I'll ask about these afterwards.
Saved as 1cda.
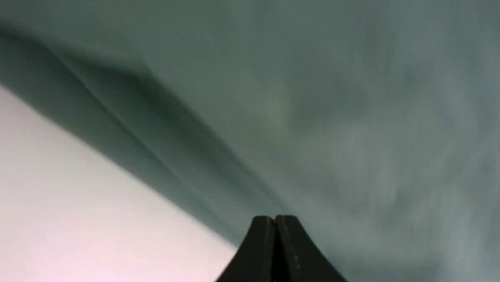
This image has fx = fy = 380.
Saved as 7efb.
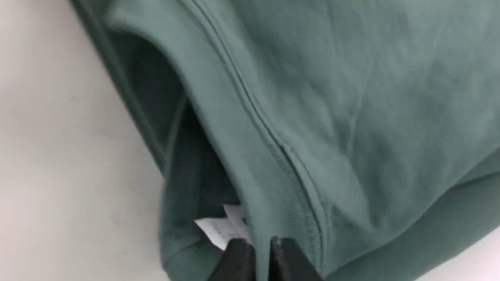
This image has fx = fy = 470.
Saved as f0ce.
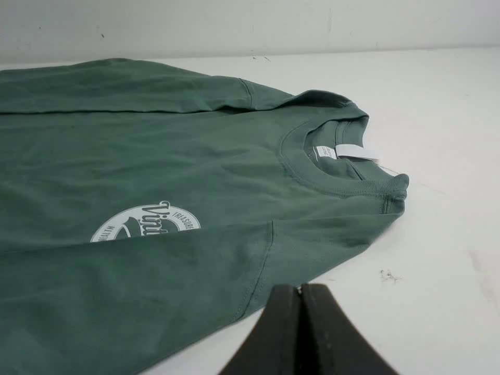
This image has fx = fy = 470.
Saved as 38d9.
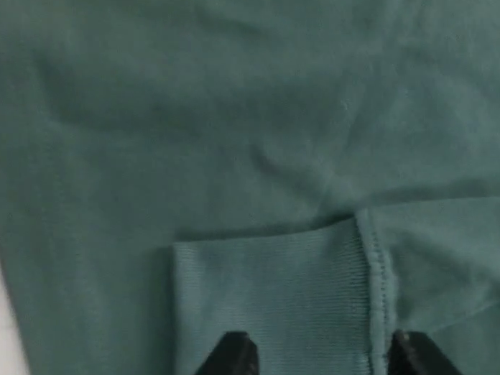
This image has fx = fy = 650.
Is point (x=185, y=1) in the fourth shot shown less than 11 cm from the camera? no
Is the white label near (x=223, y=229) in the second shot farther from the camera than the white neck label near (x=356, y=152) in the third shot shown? no
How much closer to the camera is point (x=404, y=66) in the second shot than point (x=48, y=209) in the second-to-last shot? 19.4 cm
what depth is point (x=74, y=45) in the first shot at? ~18.4 cm
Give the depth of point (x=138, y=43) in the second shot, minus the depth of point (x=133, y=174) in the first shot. -3.4 cm
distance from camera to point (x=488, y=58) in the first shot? ~15.7 cm
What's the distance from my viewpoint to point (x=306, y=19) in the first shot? ~16.9 cm
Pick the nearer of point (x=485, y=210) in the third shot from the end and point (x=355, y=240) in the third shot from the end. point (x=355, y=240) in the third shot from the end
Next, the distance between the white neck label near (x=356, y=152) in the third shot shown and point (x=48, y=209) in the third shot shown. ~29.2 cm
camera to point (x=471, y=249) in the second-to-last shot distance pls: ~35.5 cm
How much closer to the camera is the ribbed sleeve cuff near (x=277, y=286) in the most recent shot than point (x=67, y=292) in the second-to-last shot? 14.1 cm
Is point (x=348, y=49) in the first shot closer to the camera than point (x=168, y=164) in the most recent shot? yes
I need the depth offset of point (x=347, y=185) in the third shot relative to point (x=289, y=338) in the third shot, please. ~34.4 cm
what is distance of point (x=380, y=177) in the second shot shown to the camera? ~18.2 cm
